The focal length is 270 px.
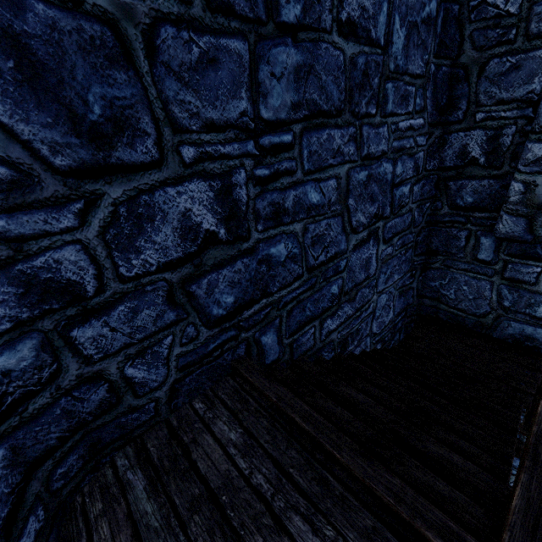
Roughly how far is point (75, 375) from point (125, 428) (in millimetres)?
626

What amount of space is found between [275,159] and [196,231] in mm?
948

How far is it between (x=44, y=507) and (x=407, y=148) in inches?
199

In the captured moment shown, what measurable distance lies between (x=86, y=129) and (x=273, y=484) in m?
2.22

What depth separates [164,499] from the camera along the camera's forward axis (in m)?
1.55

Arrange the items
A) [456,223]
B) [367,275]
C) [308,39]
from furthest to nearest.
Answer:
[456,223] → [367,275] → [308,39]

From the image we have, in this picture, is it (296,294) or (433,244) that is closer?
(296,294)

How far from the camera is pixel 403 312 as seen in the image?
5473mm

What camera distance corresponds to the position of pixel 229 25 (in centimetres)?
179

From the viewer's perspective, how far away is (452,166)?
4.39 m

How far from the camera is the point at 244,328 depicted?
8.51ft

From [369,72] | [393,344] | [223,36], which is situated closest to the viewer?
[223,36]

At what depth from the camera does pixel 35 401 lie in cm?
156

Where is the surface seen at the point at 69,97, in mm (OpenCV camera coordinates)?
(-1016, -871, 1363)

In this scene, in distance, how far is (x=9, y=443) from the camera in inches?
57.9

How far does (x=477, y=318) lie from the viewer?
16.4 feet

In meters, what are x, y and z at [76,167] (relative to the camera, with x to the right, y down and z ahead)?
(-1.04, -0.56, 1.45)

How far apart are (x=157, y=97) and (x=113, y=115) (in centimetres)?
28

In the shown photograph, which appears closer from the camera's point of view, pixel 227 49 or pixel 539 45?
pixel 227 49

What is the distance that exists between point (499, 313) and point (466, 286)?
0.65 metres

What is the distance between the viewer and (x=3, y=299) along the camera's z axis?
1392 mm

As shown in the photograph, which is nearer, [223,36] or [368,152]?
[223,36]

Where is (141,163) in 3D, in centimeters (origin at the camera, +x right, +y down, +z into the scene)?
(-79, -66, 165)
